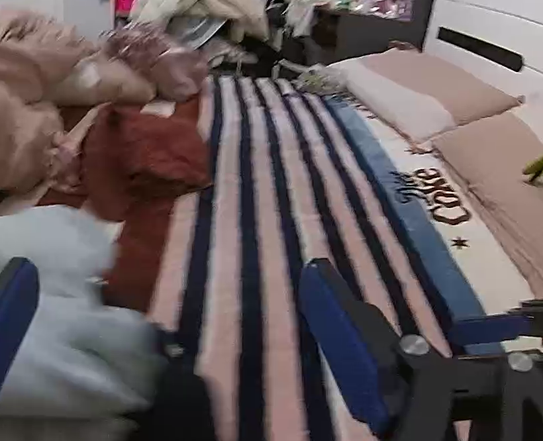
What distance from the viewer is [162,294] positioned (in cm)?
48.4

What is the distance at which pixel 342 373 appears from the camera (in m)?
0.101

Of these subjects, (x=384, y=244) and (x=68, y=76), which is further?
(x=68, y=76)

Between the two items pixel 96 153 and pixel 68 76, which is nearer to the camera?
pixel 96 153

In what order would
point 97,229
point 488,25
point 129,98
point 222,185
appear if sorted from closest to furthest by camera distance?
point 97,229 → point 222,185 → point 129,98 → point 488,25

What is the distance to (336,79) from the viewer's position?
4.401ft

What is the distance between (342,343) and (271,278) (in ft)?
1.477

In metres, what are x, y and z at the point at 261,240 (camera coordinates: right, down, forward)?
(-0.015, 0.031, 0.625)

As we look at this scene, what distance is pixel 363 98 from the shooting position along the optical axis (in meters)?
1.255

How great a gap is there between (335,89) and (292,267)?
93.8 cm

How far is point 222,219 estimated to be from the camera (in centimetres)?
65.5

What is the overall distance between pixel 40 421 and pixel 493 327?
27.3 cm

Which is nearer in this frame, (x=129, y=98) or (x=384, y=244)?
(x=384, y=244)

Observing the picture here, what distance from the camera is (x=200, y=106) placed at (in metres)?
1.102

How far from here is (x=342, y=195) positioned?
0.782 metres

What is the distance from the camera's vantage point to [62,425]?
0.504 feet

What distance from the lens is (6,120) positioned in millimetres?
516

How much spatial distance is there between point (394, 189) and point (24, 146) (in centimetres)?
71.2

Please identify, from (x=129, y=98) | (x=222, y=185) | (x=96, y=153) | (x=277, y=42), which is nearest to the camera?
(x=96, y=153)

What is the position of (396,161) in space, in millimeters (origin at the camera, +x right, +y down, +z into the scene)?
(308, -132, 950)

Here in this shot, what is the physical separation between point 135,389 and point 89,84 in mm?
949

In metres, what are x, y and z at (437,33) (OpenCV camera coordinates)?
(0.733, -0.721, 1.464)

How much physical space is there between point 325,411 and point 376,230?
1.222 feet
